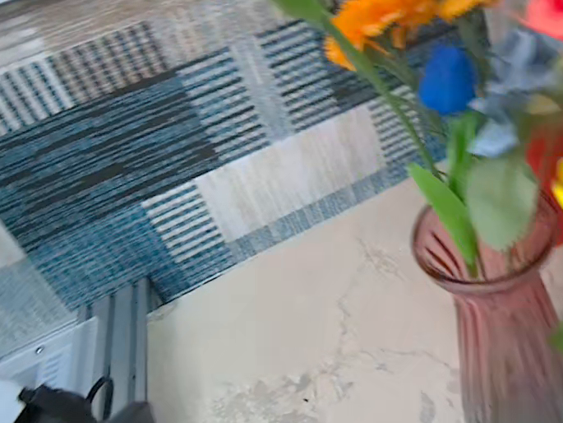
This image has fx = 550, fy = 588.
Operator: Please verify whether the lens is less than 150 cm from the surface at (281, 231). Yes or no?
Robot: Yes.
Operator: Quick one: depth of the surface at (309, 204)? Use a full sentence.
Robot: The range from the camera to the surface at (309, 204) is 86.5 cm.
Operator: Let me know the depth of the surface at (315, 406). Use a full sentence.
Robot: The distance between the lens and the surface at (315, 406) is 58.8 cm.
